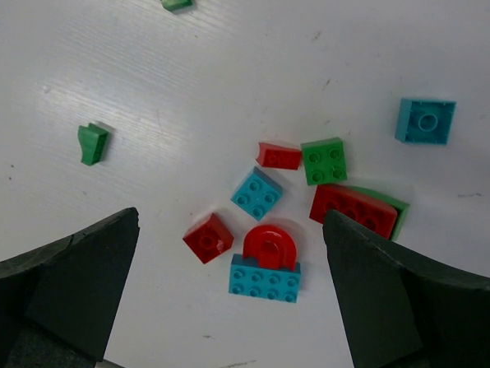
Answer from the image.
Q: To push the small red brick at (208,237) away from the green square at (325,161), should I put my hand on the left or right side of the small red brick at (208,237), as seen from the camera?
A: right
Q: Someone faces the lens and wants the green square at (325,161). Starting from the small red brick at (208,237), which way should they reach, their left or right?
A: left
